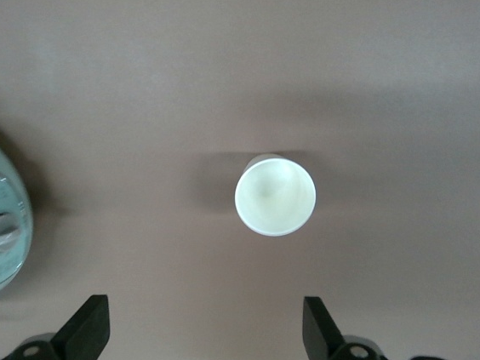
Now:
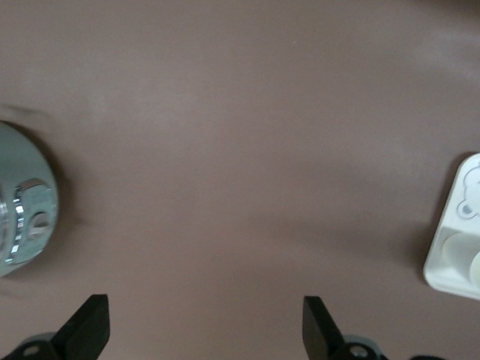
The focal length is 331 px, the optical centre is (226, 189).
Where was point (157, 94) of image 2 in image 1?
[120, 13]
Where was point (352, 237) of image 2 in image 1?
[422, 158]
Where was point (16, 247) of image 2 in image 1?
out of view
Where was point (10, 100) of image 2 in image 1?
out of view
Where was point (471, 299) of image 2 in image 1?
out of view
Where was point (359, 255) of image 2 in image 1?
[434, 180]
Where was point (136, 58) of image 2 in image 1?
out of view
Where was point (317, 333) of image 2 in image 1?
on the gripper
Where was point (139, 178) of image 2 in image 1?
[124, 140]
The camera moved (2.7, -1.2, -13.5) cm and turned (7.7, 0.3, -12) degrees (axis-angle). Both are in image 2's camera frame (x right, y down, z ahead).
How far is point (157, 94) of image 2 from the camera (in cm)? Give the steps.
Same point in image 1: (120, 13)
Lens distortion: small
Without the rotation = (120, 13) rotated by (-7.7, -0.3, 12) degrees = (157, 49)
Disparity in y = 49 - 94 = -45 px
Pixels from centre = 49 - 189 = -140 px
Depth = (focal length · move down - pixels from centre · move ahead) / disparity = (331 · (-1.2) - (-140) · (-13.5)) / (-45) = (-397.2 - 1890) / (-45) = -2287.2 / (-45) = 50.8 cm
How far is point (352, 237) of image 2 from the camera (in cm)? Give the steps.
Same point in image 1: (422, 158)
Lens distortion: small
Without the rotation = (422, 158) rotated by (-7.7, -0.3, 12) degrees = (418, 244)
Disparity in x = 418 - 352 = 66 px
Pixels from centre = 418 - 226 = 192 px
Depth = (focal length · move right - pixels from centre · move ahead) / disparity = (331 · 2.7 - 192 · (-13.5)) / 66 = (893.7 - (-2592)) / 66 = 3485.7 / 66 = 52.8 cm
